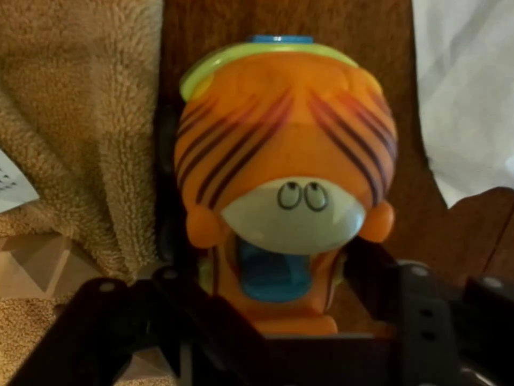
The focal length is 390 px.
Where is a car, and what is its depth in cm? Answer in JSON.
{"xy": [285, 156], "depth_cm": 11.3}
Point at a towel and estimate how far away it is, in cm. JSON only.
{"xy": [121, 80], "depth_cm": 12.9}
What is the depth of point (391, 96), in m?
0.172
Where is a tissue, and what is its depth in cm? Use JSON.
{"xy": [480, 91], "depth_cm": 16.9}
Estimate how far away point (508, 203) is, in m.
0.205
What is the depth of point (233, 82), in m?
0.121
